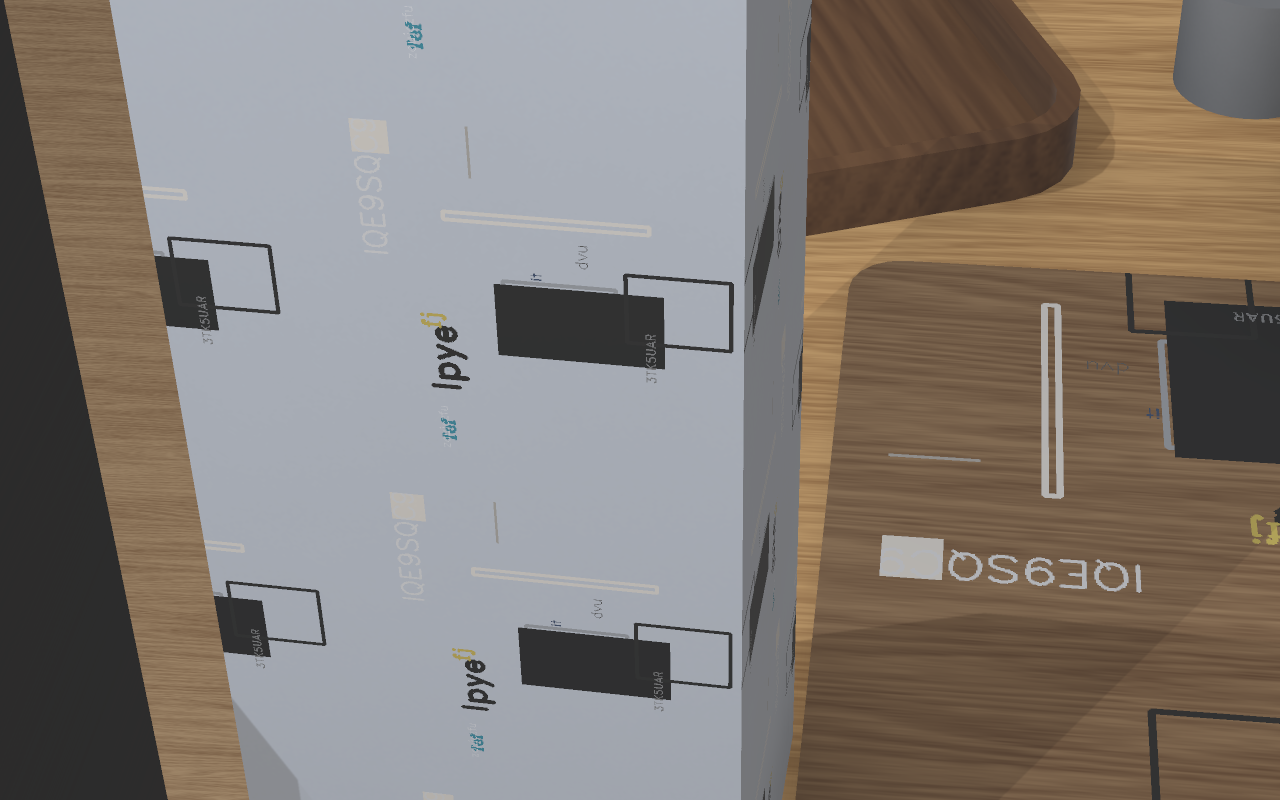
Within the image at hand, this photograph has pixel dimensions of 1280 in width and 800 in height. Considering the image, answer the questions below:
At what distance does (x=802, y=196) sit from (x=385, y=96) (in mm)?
95

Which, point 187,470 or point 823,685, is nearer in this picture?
point 823,685

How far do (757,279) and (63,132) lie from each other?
2066mm

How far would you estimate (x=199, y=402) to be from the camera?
32.2 centimetres

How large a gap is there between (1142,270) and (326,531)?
0.281m

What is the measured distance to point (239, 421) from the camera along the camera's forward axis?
1.058ft

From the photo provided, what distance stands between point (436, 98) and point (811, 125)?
12.96 inches

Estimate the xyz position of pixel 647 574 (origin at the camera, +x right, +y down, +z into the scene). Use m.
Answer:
(0.001, 0.024, 0.327)

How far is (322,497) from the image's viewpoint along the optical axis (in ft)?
1.077

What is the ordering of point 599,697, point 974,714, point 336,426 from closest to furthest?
point 336,426 → point 599,697 → point 974,714

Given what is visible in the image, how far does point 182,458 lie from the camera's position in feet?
6.215

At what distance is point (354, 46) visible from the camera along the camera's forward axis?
283 mm

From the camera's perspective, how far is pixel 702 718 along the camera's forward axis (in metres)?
0.342

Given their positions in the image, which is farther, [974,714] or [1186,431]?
[1186,431]

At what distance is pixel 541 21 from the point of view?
0.909 ft

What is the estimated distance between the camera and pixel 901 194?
0.573m

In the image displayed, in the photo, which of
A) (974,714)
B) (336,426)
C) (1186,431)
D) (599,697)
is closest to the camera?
(336,426)

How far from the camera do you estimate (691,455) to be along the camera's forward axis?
0.313 metres

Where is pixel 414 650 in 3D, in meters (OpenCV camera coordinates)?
(-0.032, 0.036, 0.344)

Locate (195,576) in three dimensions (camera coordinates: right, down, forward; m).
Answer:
(-0.328, 0.130, 1.785)

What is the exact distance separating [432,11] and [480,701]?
0.112m

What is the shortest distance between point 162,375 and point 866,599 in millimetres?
1571

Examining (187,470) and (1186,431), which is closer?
(1186,431)
